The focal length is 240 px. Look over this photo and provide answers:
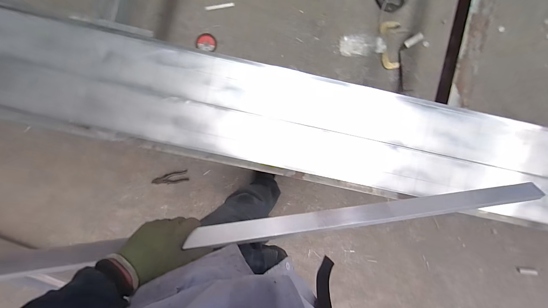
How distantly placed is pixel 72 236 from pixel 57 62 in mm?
951

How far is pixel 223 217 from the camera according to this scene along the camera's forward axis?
62.3 cm

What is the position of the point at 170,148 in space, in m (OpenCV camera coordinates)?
(-0.345, -0.017, 0.797)

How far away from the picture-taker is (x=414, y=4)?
1.239 metres

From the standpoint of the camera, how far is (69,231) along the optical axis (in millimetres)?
1258

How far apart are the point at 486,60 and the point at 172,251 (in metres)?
2.006

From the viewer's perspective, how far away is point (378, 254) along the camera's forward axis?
1.313m

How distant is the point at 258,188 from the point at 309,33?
85.8 cm

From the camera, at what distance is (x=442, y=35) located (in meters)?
1.251

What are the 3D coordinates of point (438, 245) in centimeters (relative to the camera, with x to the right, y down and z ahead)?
(93.3, 52.1, 135.2)

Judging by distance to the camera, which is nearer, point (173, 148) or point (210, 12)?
point (173, 148)

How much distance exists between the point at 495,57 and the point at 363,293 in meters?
1.626

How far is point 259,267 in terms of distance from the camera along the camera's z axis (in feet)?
1.513

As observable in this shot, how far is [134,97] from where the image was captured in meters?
0.770

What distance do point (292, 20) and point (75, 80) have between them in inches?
39.14

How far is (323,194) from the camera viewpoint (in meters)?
1.270

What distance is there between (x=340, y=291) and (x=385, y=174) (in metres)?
0.844

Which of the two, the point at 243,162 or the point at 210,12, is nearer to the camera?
the point at 243,162

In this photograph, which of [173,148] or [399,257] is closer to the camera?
[173,148]

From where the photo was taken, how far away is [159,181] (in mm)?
1251

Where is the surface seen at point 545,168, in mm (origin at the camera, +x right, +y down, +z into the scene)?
(1033, 56, 907)
